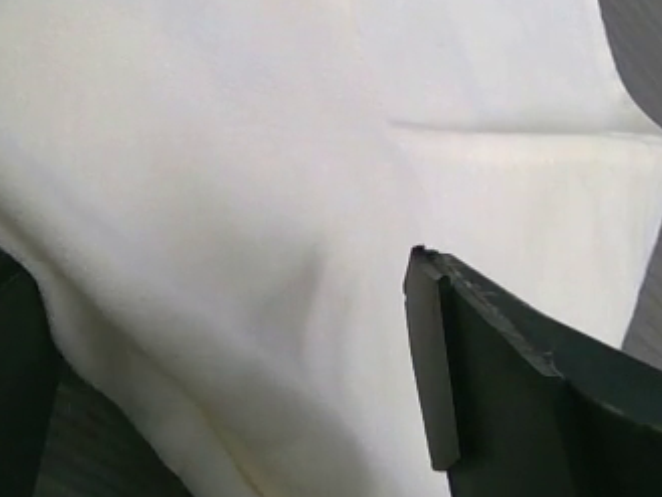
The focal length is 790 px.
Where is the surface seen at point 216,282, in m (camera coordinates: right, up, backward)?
(-0.025, -0.007, -0.170)

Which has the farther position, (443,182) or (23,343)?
(443,182)

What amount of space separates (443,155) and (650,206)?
98mm

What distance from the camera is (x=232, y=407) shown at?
0.16 meters

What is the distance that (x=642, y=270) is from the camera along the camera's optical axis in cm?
29.6

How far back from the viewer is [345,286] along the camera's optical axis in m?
0.20

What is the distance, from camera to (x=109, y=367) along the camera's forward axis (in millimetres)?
147

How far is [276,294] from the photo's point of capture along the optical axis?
182mm

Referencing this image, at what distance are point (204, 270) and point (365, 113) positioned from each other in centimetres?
7.6

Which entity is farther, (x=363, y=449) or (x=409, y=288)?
(x=363, y=449)

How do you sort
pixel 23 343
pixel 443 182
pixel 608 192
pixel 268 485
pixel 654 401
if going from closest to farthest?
pixel 654 401, pixel 23 343, pixel 268 485, pixel 443 182, pixel 608 192

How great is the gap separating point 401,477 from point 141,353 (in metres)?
0.07

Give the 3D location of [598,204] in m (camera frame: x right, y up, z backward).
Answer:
(0.091, 0.016, -0.279)

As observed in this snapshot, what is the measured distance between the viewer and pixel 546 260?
0.27m

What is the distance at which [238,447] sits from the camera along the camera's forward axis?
0.17m

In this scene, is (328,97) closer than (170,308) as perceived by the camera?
No

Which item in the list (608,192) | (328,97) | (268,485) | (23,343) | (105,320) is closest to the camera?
(23,343)

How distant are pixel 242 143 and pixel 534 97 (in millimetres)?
138

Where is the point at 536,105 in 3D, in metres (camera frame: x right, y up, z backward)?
(0.071, 0.051, -0.282)

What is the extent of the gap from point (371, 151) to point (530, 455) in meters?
0.13

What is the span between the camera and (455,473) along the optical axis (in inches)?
5.12

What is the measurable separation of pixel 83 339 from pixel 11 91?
4.9 cm

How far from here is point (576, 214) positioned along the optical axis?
0.904 feet
